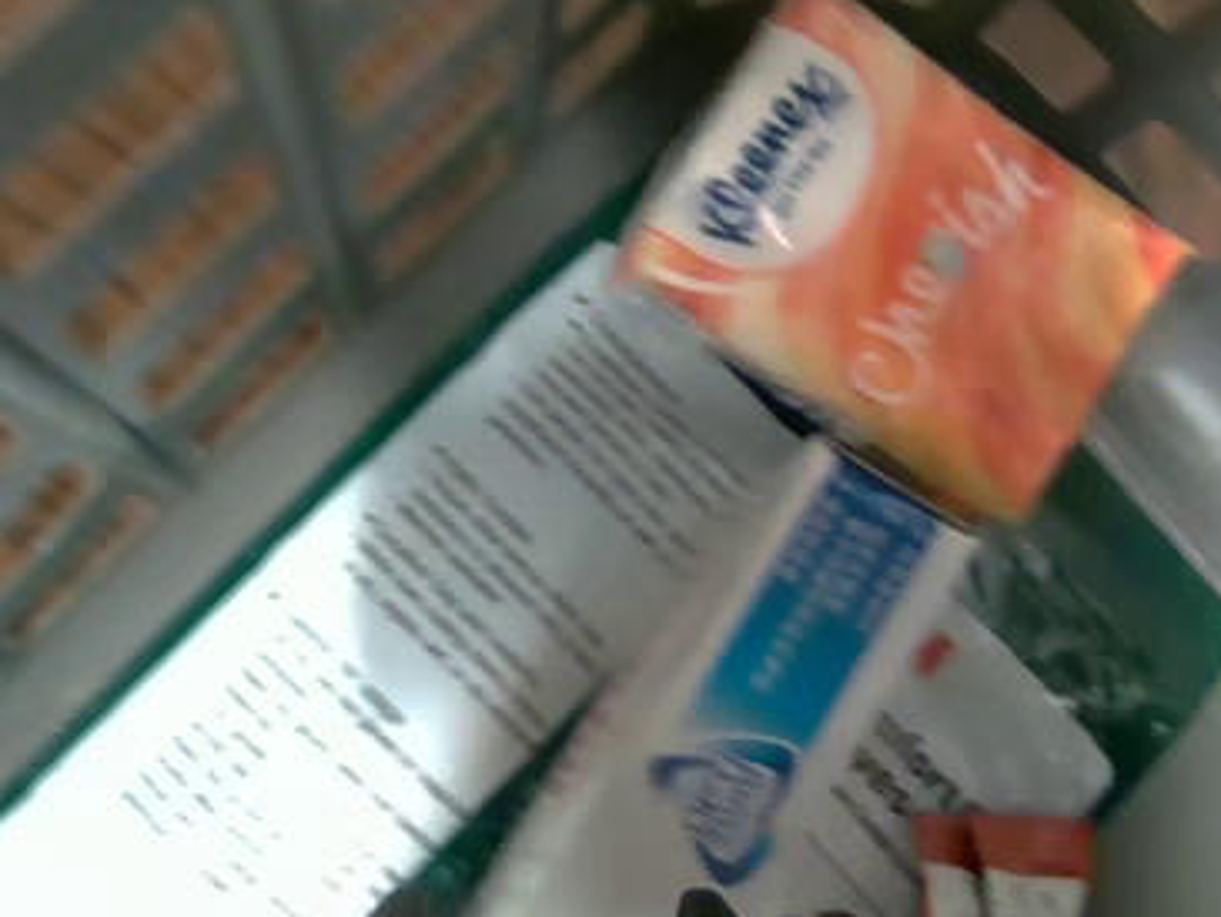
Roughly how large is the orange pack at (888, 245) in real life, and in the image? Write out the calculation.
Actual size ≈ 7.3 cm
Edges: (708, 118), (1099, 393)
Size in pixels = √((1099 - 708)² + (393 - 118)²) = 478 px
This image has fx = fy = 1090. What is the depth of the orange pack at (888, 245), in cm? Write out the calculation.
Distance from the camera = focal length · actual size / size in pixels = 1090 · 7.3 / 478 = 16.6 cm
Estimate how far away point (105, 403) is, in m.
0.118
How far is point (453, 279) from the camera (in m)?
0.172
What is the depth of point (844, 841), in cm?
17.7
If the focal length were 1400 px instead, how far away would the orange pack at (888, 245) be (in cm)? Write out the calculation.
Distance from the camera = focal length · actual size / size in pixels = 1400 · 7.3 / 478 = 21.4 cm
